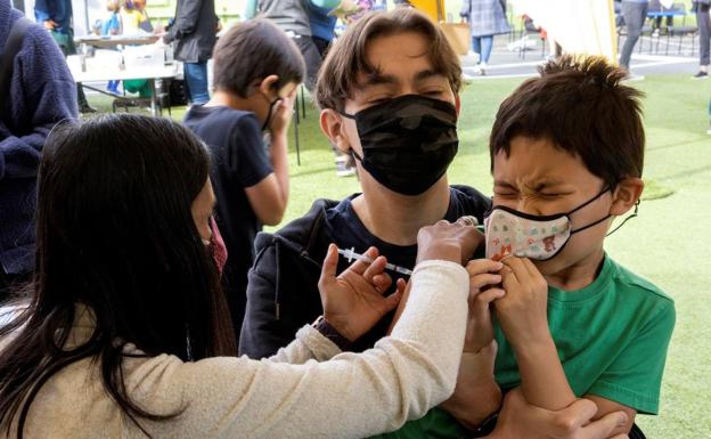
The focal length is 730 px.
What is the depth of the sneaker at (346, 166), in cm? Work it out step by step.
Opposite edges: (344, 155), (344, 177)
Actual size across the view ≈ 20.2 cm
Apparent size = 177 - 155 = 22 px
Distance = focal length * actual size / apparent size = 730 * 20.2 / 22 = 670.3 cm
